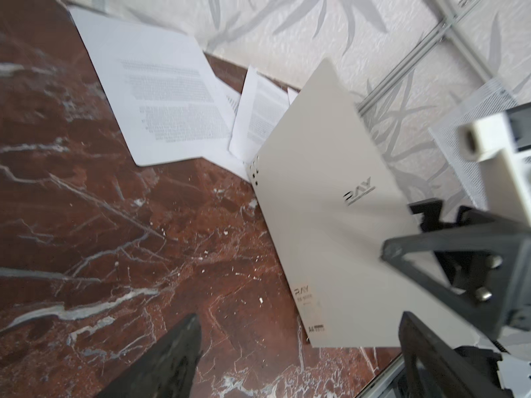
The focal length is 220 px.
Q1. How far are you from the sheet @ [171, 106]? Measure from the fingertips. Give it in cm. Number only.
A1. 43.4

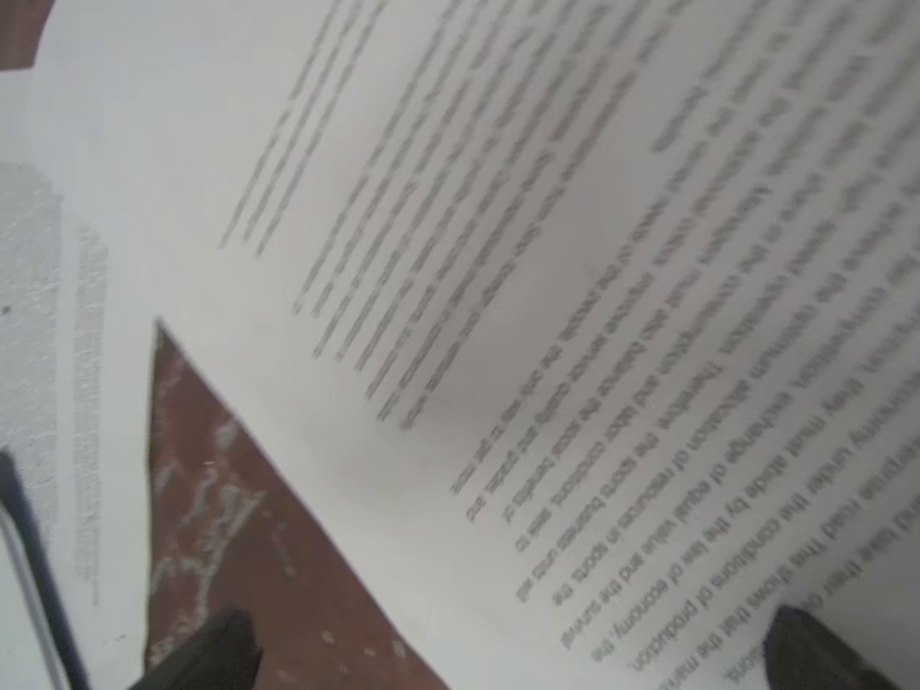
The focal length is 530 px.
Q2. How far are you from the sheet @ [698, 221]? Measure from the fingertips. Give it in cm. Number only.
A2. 8.0

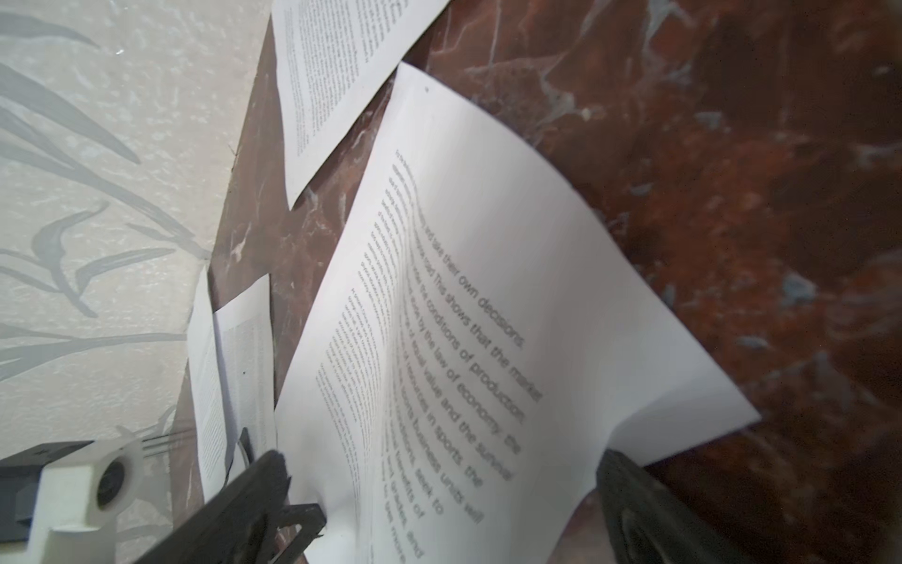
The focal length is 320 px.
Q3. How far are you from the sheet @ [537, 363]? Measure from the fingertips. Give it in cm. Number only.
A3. 4.6

